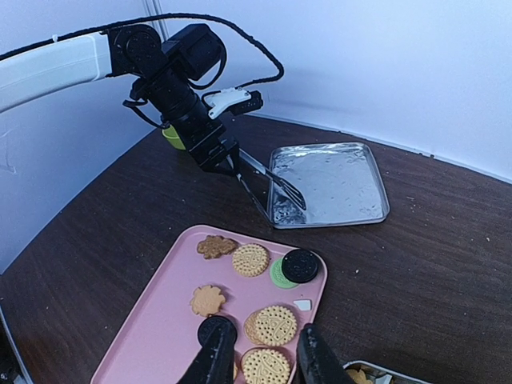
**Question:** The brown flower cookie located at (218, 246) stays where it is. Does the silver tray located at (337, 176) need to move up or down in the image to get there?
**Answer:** Down

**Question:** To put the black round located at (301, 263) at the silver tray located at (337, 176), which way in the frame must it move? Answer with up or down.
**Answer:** Up

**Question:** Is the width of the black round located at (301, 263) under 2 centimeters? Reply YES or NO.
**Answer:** NO

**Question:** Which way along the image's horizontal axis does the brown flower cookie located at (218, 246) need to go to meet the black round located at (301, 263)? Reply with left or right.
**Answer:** Right

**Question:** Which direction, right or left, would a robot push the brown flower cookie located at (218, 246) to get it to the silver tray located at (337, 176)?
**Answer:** Right

